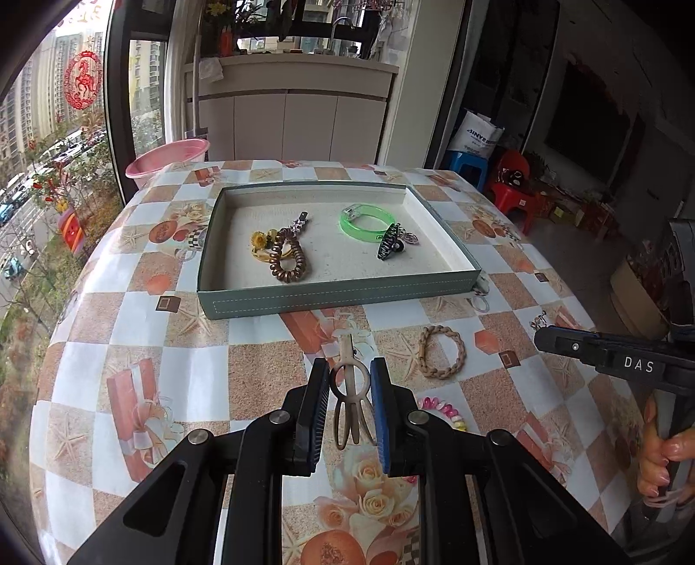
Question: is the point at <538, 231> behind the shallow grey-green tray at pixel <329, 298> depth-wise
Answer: Yes

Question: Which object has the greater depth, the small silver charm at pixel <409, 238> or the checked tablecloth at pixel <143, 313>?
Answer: The small silver charm

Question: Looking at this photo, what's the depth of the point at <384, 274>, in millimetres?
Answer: 293 mm

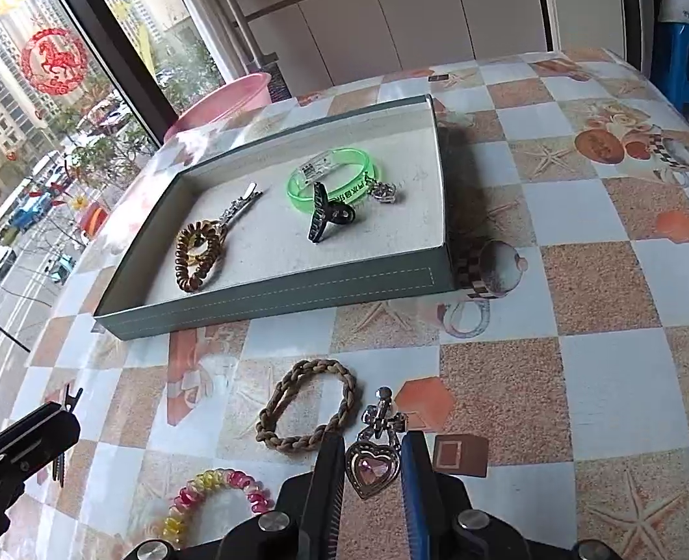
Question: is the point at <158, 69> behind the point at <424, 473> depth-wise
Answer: Yes

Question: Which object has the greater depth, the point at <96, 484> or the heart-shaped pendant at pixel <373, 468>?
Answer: The point at <96, 484>

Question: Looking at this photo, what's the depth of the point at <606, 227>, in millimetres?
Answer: 216 mm

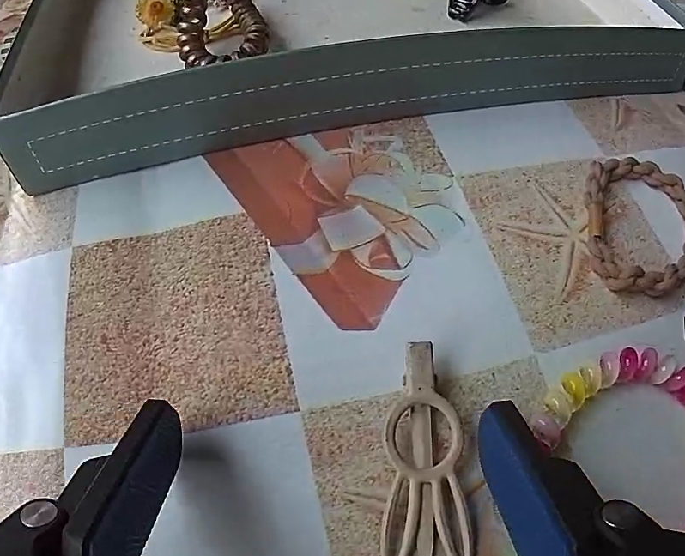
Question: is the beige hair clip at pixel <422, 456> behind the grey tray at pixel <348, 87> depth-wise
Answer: No

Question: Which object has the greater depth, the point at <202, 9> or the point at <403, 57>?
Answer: The point at <202, 9>

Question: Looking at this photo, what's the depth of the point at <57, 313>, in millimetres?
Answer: 140 mm

